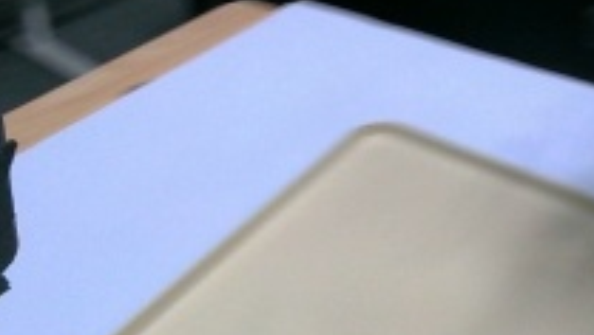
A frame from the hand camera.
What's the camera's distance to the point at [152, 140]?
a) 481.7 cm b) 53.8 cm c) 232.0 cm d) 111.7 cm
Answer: b) 53.8 cm
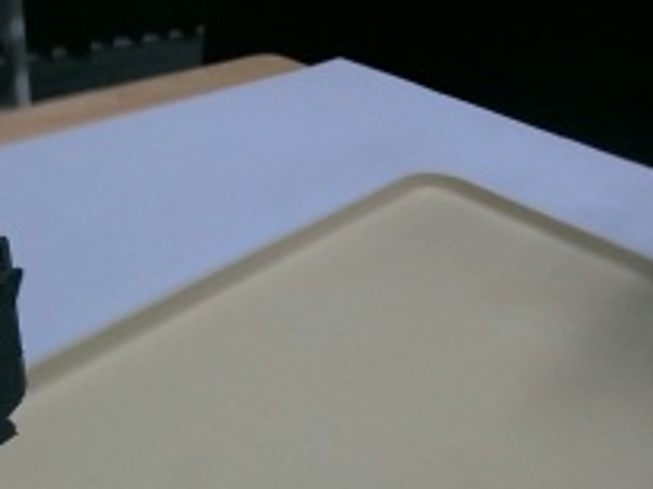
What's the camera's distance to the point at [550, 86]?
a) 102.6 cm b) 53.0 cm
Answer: a) 102.6 cm
